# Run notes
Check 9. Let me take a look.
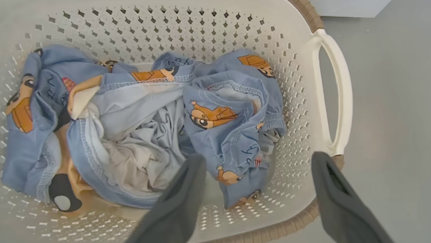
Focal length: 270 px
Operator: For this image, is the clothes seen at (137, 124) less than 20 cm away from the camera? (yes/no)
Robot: no
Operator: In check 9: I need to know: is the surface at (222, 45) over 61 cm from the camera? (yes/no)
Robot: no
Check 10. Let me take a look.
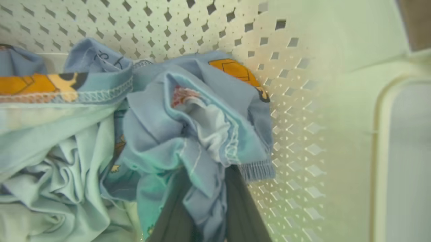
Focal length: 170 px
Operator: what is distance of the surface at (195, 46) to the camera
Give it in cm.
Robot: ~12.3 cm
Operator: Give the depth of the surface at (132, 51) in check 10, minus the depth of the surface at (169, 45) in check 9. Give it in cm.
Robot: -18.1 cm
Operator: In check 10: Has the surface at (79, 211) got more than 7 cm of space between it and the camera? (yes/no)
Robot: yes
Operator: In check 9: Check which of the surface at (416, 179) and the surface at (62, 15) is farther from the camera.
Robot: the surface at (416, 179)
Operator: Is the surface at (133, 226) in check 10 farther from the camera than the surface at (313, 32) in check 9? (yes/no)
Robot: no
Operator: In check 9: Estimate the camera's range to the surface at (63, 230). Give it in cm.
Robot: ~24.8 cm
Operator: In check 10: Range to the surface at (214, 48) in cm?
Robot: ~12.1 cm
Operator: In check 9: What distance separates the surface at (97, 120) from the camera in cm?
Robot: ~25.3 cm
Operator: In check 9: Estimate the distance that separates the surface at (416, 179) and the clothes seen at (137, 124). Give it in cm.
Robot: ~36.3 cm
